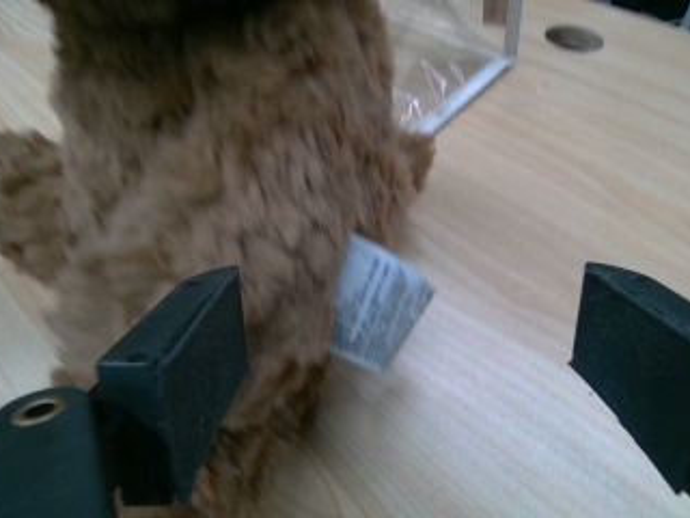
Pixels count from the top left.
Prompt: In terms of depth, which comes first from the camera: pixel (x=609, y=229) or the bear located at (x=229, y=162)? Tell me briefly.
Response: Pretty sure it's the bear located at (x=229, y=162).

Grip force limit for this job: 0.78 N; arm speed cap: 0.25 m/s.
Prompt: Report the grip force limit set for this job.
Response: 0.78 N

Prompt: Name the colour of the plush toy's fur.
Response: Brown

Prompt: Where along the depth axis is pixel (x=464, y=225), counting from the camera? Tell me briefly.
Response: Roughly 25.2 centimetres.

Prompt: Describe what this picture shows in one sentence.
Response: A furry plush toy with a fabric tag sits on a light wooden surface between the dark jaws of a gripper, with a clear plastic object behind it.

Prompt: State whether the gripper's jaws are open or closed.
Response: Open

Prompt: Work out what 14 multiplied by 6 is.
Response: 14 multiplied by 6 is 84.

